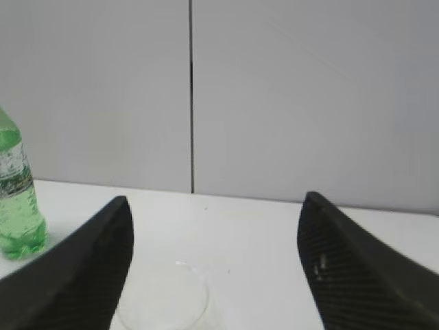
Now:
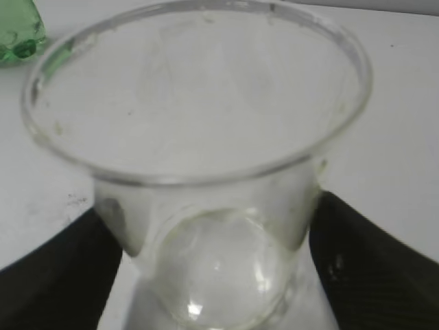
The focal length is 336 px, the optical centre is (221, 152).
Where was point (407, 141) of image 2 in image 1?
[254, 286]
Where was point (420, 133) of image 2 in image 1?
[260, 280]
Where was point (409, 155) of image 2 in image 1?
[254, 294]
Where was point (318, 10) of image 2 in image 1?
[212, 199]
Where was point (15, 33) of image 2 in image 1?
[32, 240]
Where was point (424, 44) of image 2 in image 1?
[266, 221]
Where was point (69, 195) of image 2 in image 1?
out of view
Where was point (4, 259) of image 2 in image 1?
out of view
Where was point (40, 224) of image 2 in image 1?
out of view
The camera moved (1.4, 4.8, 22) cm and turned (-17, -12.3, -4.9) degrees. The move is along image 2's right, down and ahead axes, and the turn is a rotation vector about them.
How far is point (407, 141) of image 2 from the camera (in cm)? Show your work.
Same point in image 1: (254, 286)
Lens distortion: small
Corrected for the turn = (254, 286) rotated by (17, 12.3, 4.9) degrees = (318, 188)
Disparity in x = 318 - 407 = -89 px
Pixels from centre = 318 - 221 = 97 px
Depth = (focal length * move right - pixels from centre * move ahead) / disparity = (336 * 1.4 - 97 * 22) / (-89) = (470.4 - 2134) / (-89) = -1663.6 / (-89) = 18.7 cm
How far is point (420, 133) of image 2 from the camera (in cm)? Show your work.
Same point in image 1: (260, 280)
Lens distortion: small
Corrected for the turn = (260, 280) rotated by (17, 12.3, 4.9) degrees = (324, 183)
Disparity in x = 324 - 420 = -96 px
Pixels from centre = 324 - 221 = 103 px
Depth = (focal length * move right - pixels from centre * move ahead) / disparity = (336 * 1.4 - 103 * 22) / (-96) = (470.4 - 2266) / (-96) = -1795.6 / (-96) = 18.7 cm
